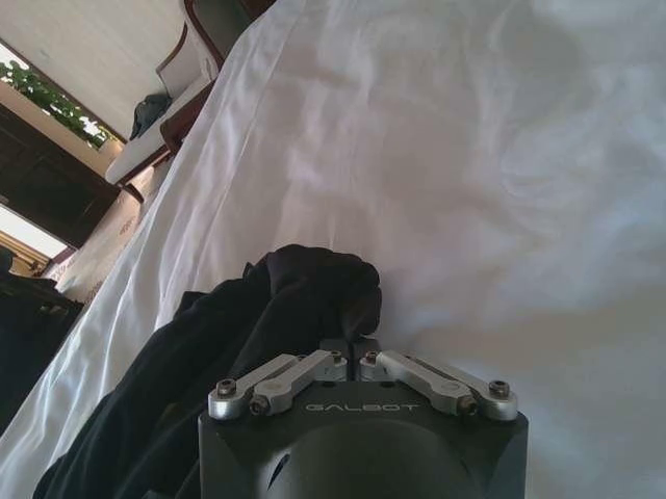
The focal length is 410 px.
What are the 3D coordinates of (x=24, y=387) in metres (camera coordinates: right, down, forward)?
(-1.945, 0.865, 2.580)

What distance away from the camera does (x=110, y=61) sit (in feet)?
11.557

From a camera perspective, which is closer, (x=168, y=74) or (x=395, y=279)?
(x=395, y=279)

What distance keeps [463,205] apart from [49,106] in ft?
19.020

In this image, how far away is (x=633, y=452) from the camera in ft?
0.481

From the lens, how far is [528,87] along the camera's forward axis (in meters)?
0.293

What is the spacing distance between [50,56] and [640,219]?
4582mm

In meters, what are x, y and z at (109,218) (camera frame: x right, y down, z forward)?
(-2.295, -0.353, 4.249)

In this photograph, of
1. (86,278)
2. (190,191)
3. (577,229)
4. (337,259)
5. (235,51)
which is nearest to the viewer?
(577,229)

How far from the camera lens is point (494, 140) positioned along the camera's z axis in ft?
0.942

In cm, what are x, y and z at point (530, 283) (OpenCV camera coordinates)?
(10.6, 1.6, 21.4)

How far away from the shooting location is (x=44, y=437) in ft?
1.483

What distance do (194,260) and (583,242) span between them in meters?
0.385

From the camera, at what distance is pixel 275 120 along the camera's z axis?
58.1 centimetres

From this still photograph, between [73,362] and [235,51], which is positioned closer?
[73,362]

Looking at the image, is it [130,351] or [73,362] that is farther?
[73,362]

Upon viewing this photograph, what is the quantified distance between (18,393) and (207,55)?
2482 millimetres

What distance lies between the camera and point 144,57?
11.359 ft

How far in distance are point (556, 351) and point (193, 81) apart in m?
3.779

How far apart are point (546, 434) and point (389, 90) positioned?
0.346m

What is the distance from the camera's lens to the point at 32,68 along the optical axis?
365.2cm

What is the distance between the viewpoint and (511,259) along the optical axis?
0.230 meters

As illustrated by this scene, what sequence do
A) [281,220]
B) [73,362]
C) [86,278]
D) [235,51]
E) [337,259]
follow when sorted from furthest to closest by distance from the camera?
[86,278] → [235,51] → [73,362] → [281,220] → [337,259]
